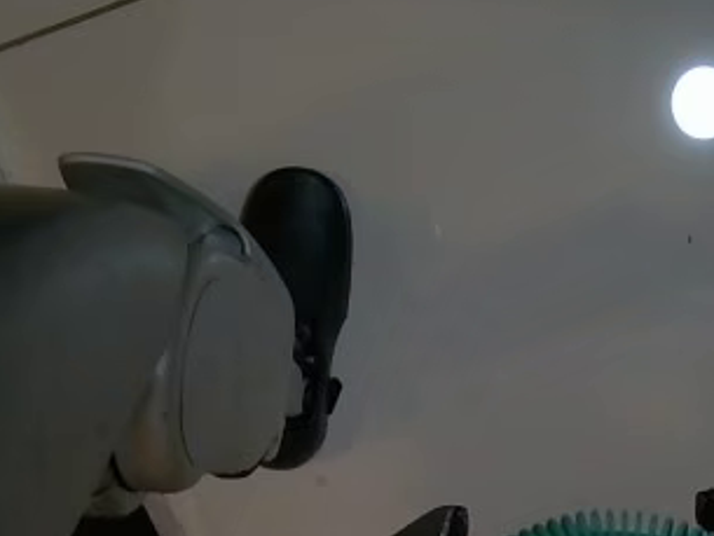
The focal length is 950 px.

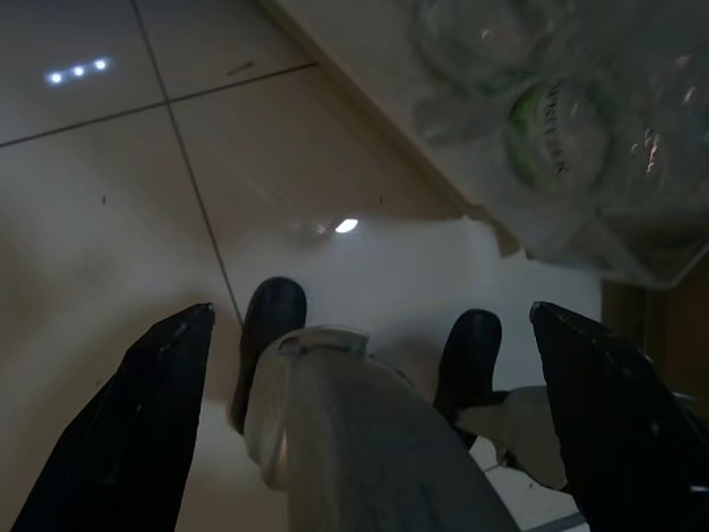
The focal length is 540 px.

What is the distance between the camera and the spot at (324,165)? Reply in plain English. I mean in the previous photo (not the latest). It's roughly 0.614m from the lens.
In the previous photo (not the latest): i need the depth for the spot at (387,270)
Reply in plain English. Looks like 0.626m.
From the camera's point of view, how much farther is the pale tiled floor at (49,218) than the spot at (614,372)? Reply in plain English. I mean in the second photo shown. 0.459m.
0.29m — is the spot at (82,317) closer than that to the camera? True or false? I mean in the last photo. false
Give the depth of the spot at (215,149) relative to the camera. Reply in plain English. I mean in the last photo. Estimated at 0.584m.
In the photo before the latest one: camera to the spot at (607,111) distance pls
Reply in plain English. About 0.597m from the camera.
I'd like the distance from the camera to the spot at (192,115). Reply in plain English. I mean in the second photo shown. 0.577m or so.
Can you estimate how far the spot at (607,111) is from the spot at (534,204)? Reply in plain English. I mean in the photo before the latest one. The distance is about 0.074m.
